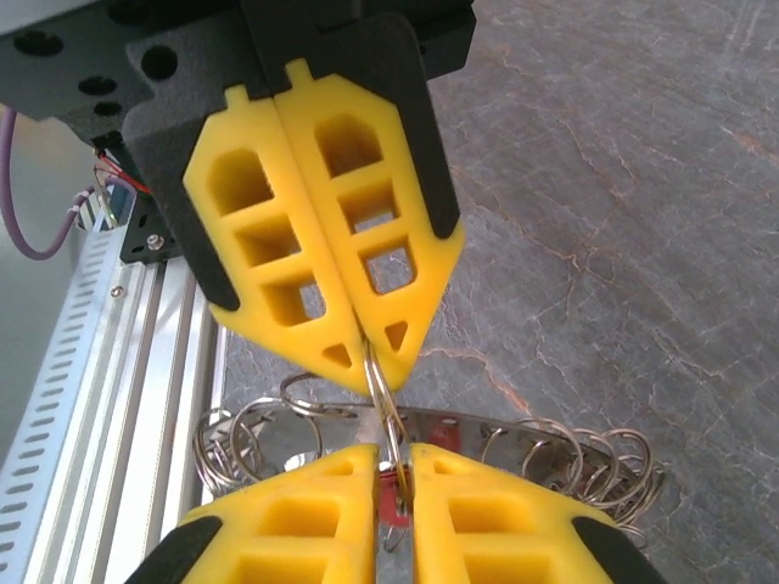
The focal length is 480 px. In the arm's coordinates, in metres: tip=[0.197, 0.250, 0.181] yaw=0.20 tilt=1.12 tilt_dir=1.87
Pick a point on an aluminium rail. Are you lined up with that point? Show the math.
Aluminium rail: pixel (123, 366)
Spot straight below the gripper: (463, 573)
Offset right in the image ≈ -0.230 m
Offset up in the image ≈ 0.131 m
Image right, in the arm's axes = (cos(yaw), sin(yaw)) = (cos(0.20), sin(0.20)) = (0.980, 0.199)
Image up, in the arm's axes = (-sin(yaw), cos(yaw)) = (-0.199, 0.980)
Move = offset right * image right + offset up * image up = -0.230 * (0.980, 0.199) + 0.131 * (-0.199, 0.980) = (-0.251, 0.083) m
Goal = tip + move = (0.197, 0.250) + (-0.251, 0.083) = (-0.054, 0.333) m
Length of the move = sqrt((-0.251)^2 + 0.083^2) = 0.264 m
Lined up (within 0.02 m)? 0.264 >= 0.02, so no
